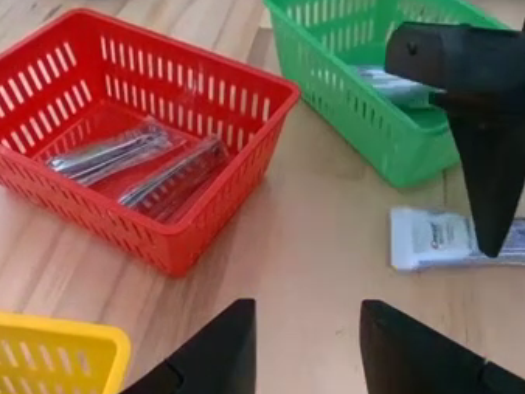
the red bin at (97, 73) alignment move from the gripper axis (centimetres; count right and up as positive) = -11.5, 4.6
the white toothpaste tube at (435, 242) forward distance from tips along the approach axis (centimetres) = 14.4
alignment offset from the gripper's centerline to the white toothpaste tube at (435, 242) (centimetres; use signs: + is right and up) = 7.6, -3.4
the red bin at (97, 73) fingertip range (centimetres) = 26.0
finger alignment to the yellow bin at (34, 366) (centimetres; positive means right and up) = -9.5, -5.2
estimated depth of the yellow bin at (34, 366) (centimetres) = 18.5
